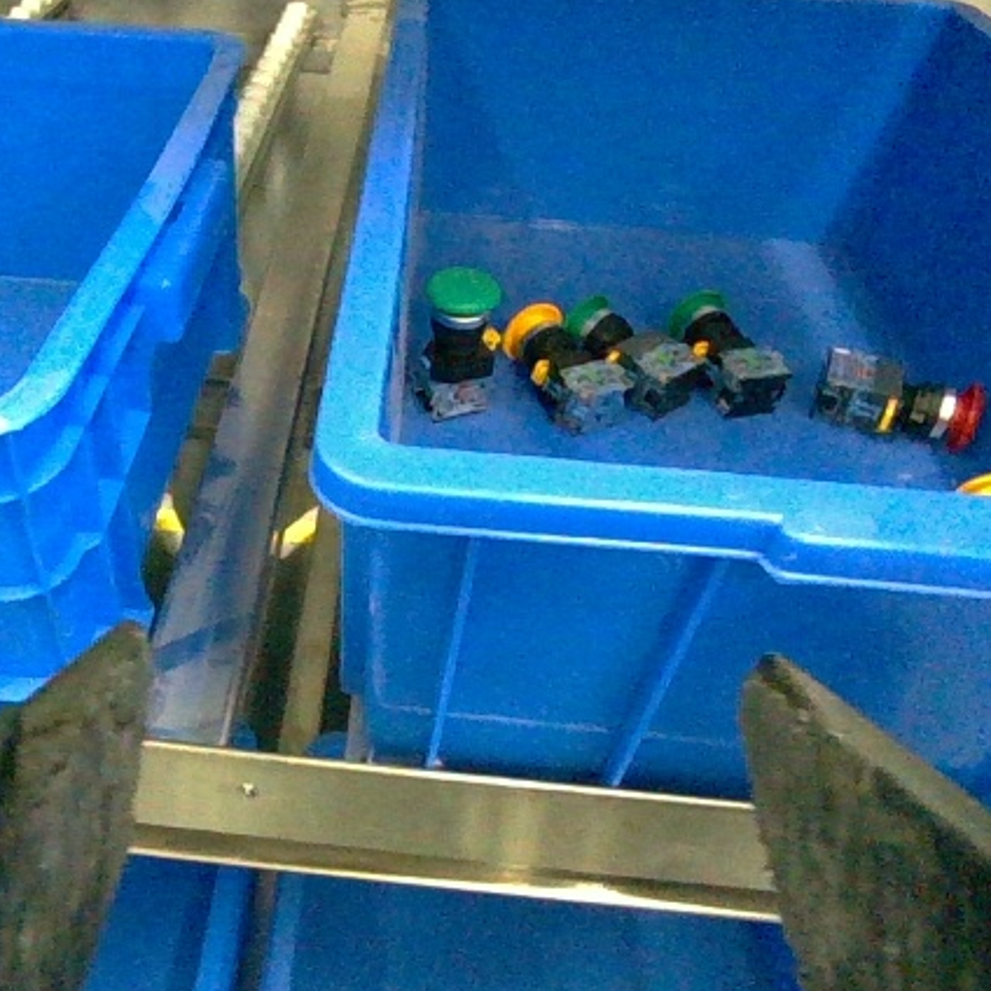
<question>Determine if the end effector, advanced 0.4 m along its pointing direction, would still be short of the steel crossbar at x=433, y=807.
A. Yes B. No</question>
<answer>B.</answer>
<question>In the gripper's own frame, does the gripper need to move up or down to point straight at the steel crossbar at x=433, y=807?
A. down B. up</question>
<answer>A.</answer>
